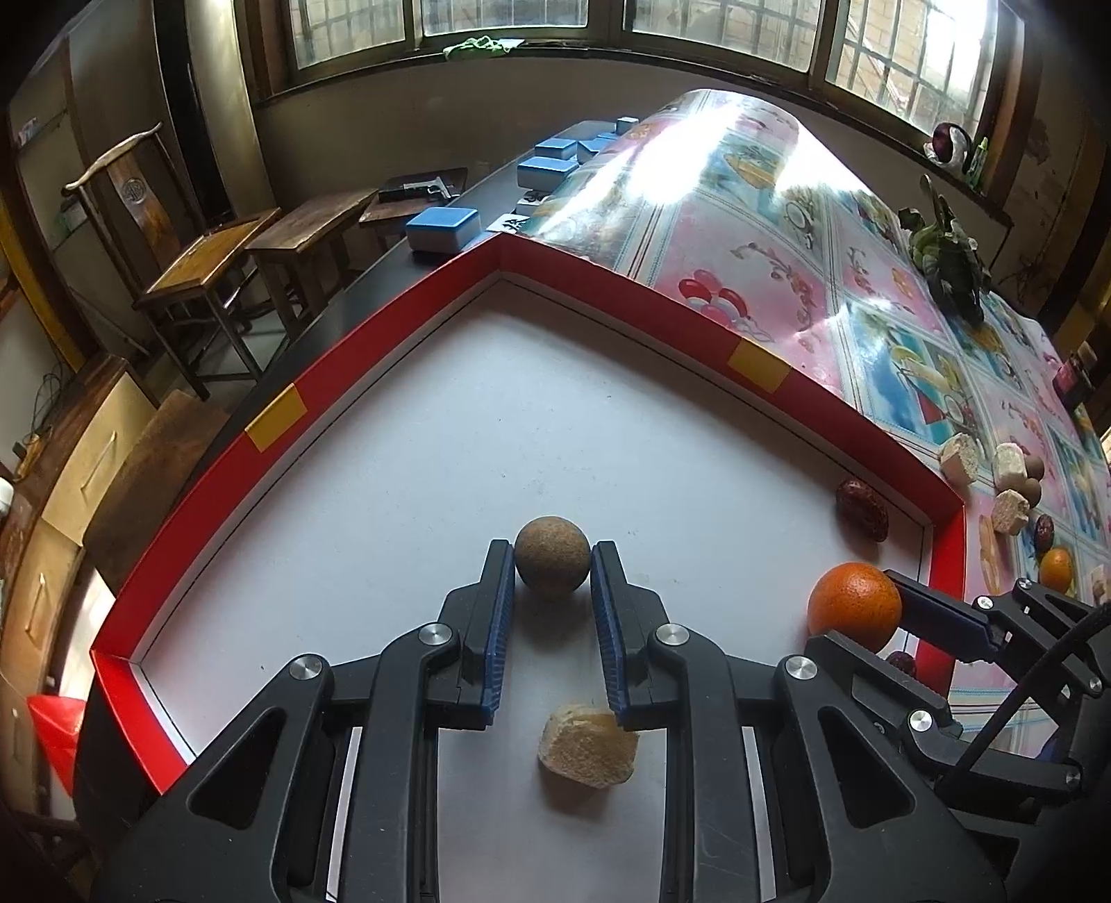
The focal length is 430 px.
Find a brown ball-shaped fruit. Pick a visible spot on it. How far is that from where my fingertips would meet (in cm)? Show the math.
Where the fingertips would meet: pixel (549, 565), depth: about 13.1 cm
Brown ball-shaped fruit: pixel (549, 550), depth: about 11.2 cm
Ahead = object depth - fingertip depth = 11.2 - 13.1 = -1.9 cm
Right of the fingertips: about 0.0 cm
Down from the fingertips: about -0.9 cm
Distance = sqrt(ahead^2 + right^2 + down^2) = sqrt((-1.9)^2 + 0.0^2 + (-0.9)^2) = 2.1 cm
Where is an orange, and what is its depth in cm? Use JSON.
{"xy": [854, 600], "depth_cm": 10.4}
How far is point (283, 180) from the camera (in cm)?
120.9
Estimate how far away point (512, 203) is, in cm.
27.5
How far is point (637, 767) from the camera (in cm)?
9.9
